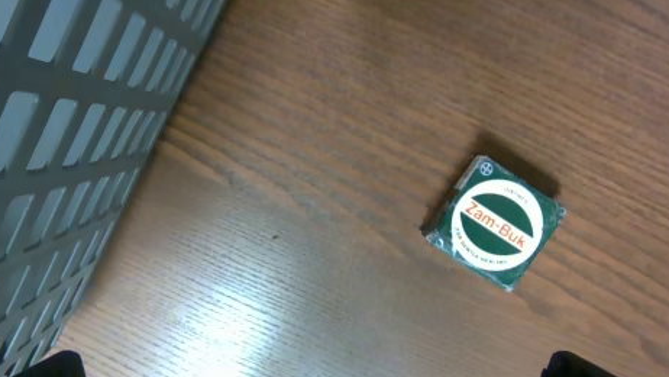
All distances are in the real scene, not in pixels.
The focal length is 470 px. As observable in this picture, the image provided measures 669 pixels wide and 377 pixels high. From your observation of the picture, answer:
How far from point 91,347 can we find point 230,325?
0.105 metres

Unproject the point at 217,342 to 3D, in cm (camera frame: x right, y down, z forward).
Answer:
(-8.3, 11.0, 32.5)

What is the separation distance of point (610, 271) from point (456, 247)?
0.371 ft

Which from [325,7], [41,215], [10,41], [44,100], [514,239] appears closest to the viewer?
[10,41]

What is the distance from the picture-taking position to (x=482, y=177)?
0.290 meters

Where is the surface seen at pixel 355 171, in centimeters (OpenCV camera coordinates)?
(1.3, -1.1, 31.7)

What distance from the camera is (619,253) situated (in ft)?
1.042

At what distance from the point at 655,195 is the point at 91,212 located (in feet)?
1.136

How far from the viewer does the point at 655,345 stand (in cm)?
32.1

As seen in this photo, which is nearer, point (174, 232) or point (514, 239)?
point (514, 239)

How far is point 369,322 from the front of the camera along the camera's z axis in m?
0.323

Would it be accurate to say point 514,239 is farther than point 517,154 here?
No

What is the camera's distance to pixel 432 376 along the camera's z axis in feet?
1.063

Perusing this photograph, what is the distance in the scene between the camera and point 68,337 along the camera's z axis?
327 millimetres

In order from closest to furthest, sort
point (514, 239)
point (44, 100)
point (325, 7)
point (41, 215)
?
point (44, 100) < point (41, 215) < point (514, 239) < point (325, 7)

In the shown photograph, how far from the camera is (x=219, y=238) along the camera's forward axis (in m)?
0.321

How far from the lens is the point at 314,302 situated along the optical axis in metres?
0.322

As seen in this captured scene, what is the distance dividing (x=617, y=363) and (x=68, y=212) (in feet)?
1.155

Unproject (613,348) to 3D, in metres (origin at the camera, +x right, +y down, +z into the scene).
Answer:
(0.188, 0.109, 0.321)

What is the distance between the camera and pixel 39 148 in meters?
0.162

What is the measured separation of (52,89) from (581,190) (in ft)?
1.000

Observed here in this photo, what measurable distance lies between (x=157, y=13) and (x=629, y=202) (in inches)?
11.96

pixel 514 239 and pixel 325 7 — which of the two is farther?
pixel 325 7
